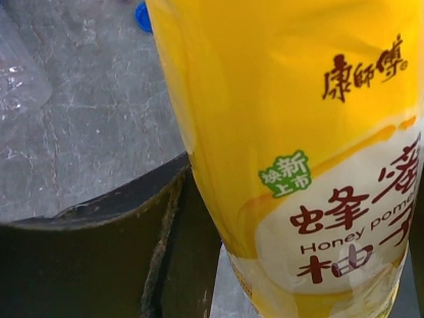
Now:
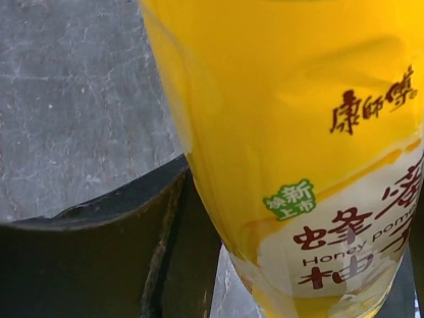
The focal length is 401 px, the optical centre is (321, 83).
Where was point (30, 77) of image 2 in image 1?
[81, 106]
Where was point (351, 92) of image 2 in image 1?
moved
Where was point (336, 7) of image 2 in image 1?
moved
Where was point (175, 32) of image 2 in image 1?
moved
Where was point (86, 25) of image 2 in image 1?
[129, 60]
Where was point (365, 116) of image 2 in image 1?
moved
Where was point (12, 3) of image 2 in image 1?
[69, 42]
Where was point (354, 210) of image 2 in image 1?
moved
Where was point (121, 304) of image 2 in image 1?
on the gripper
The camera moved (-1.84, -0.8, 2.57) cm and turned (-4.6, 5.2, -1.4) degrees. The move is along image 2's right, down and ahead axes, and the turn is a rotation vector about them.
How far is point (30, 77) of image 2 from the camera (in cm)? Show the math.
Same point in image 1: (81, 106)
Lens distortion: too large to triangulate
Estimated depth ≈ 31.5 cm
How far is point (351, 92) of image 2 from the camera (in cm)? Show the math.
Same point in image 1: it moved, so can't triangulate
Estimated depth ≈ 6.8 cm
